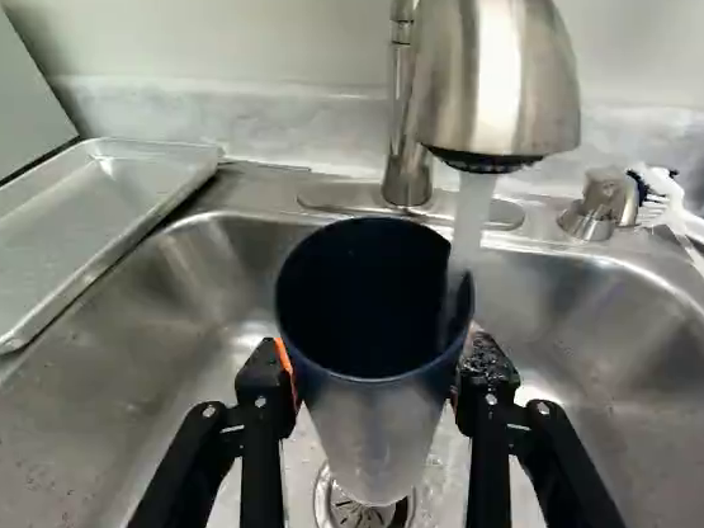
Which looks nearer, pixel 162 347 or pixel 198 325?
pixel 162 347

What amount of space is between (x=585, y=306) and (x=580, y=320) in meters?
0.020

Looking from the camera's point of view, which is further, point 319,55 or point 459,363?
point 319,55

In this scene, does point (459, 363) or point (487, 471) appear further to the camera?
point (459, 363)

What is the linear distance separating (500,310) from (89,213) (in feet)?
1.643

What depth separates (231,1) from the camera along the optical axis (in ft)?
1.156

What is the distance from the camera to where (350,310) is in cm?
16.8

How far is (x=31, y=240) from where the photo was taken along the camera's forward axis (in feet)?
1.133

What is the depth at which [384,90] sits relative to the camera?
36.8cm

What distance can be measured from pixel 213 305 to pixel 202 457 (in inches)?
13.23

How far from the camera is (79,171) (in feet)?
1.466

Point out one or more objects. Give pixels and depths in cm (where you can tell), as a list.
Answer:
- cup [368,422]
- metal tray [81,231]: 34.9 cm
- faucet handle [599,202]: 27.7 cm

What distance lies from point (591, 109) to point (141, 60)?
0.568 metres

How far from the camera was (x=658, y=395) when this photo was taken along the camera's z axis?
0.263 meters

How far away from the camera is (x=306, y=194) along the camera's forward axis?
14.84 inches

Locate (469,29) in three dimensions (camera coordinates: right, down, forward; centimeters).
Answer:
(3.5, -7.0, 8.8)

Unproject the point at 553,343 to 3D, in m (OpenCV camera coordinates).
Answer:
(0.246, 0.097, 0.351)

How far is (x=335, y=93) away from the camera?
0.376 metres
